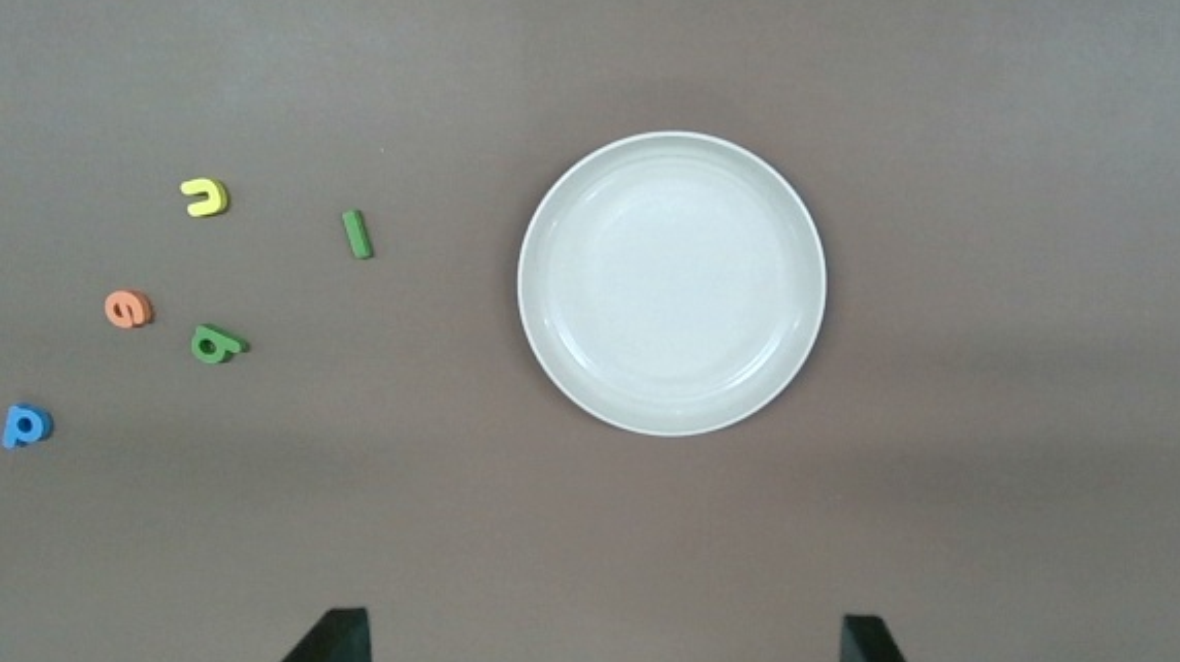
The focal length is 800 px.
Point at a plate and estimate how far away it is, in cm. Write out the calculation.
Pixel: (671, 265)
Opposite edges: (518, 283), (824, 283)
Size in the image = 824 - 518 = 306 px
True size: about 19.7 cm
Distance = focal length * true size / size in the image = 800 * 19.7 / 306 = 51.5 cm
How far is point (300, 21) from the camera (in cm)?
50.5
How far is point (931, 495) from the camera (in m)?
0.567
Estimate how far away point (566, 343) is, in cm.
53.9
